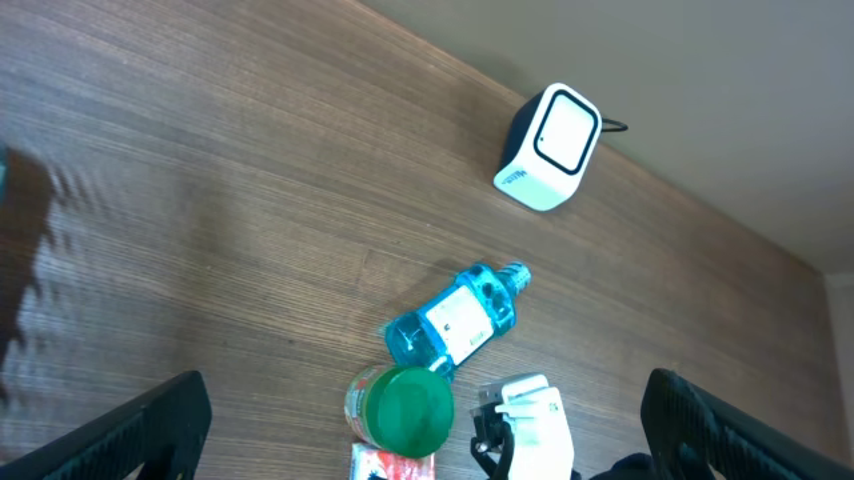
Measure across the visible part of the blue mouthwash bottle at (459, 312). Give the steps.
True size ≈ 6.7 cm
Edges: (442, 292), (486, 342)
Apparent size = sqrt((486 - 442)^2 + (342 - 292)^2) = 67 px
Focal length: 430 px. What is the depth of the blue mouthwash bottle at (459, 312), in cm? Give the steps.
Depth = focal length * true size / apparent size = 430 * 6.7 / 67 = 43.0 cm
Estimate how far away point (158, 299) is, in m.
0.338
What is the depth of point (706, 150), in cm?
62.8
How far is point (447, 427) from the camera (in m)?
0.333
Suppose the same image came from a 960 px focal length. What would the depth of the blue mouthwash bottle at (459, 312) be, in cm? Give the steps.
Depth = focal length * true size / apparent size = 960 * 6.7 / 67 = 96.0 cm
